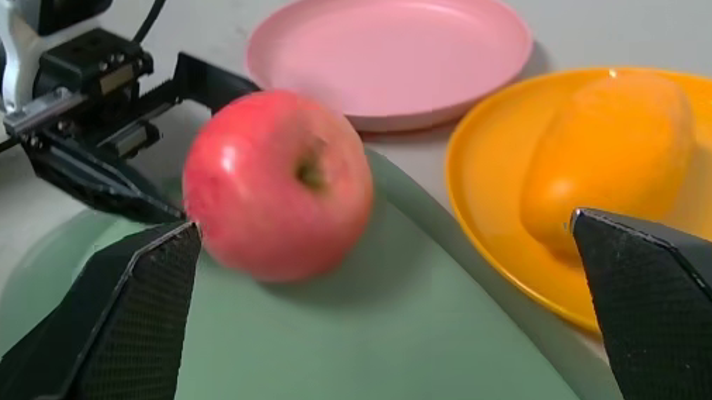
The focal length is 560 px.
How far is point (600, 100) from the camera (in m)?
0.241
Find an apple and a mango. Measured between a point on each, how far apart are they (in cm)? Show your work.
Apple: at (277, 179), depth ≈ 21.3 cm
Mango: at (615, 147), depth ≈ 22.1 cm
Difference across the image ≈ 13.5 cm
Depth difference = 22.1 - 21.3 = 0.8 cm
Straight-line distance = sqrt(difference across the image^2 + depth difference^2) = sqrt(13.5^2 + 0.8^2) = 13.5 cm
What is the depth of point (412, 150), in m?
0.312
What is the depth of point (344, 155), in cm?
23.4
